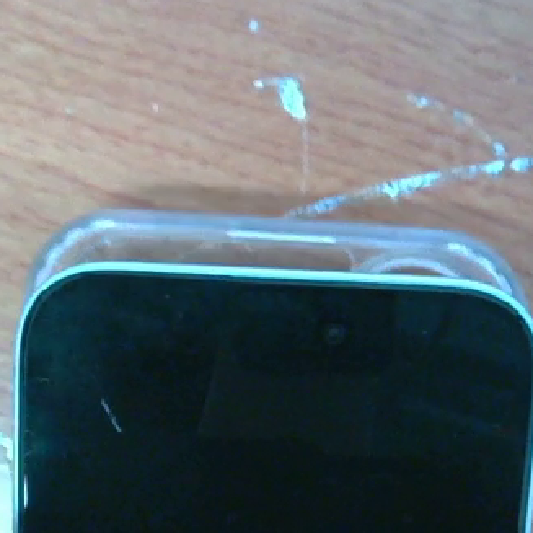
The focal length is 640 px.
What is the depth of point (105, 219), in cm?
10.4
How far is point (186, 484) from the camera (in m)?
0.092
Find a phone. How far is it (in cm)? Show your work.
Position in the image: (277, 463)
Opposite edges: (17, 509), (532, 513)
Apparent size = sqrt((532 - 17)**2 + (513 - 509)**2) = 515 px
Actual size ~ 7.5 cm
Depth = focal length * actual size / apparent size = 640 * 7.5 / 515 = 9.3 cm
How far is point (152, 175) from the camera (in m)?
0.104
